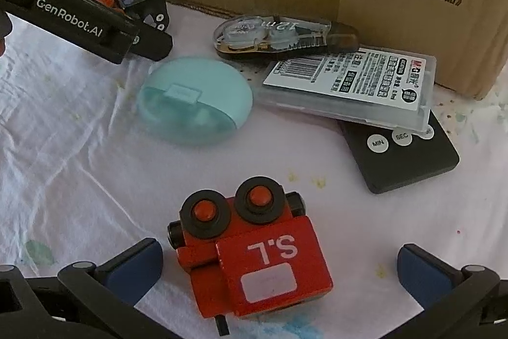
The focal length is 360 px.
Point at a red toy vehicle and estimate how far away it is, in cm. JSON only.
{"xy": [250, 254], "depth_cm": 12.2}
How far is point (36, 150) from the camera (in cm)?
17.4
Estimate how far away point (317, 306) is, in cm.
14.0
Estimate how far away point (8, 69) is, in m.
0.209
